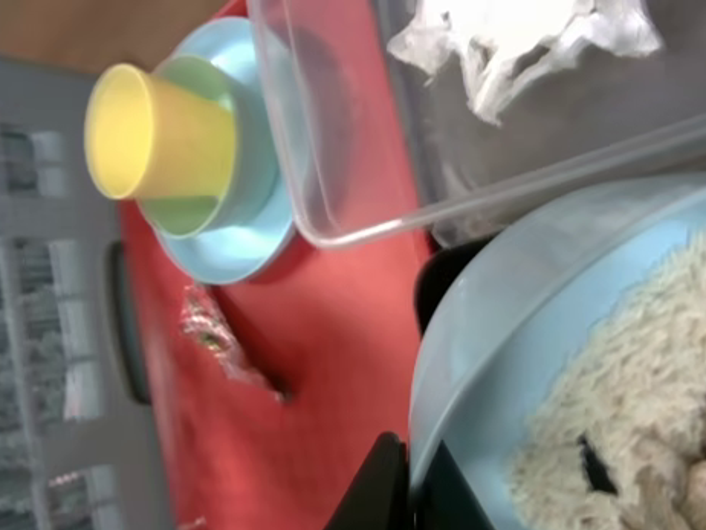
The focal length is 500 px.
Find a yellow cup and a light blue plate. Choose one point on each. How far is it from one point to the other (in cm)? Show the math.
Yellow cup: at (161, 138), depth ≈ 27.0 cm
Light blue plate: at (228, 252), depth ≈ 36.9 cm
Gap in the image plane ≈ 5.9 cm
Depth gap = 36.9 - 27.0 = 9.9 cm
Distance = √(gap in the image plane² + depth gap²) = √(5.9² + 9.9²) = 11.5 cm
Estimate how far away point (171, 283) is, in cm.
42.2
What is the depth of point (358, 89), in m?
0.246
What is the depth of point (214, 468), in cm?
39.9
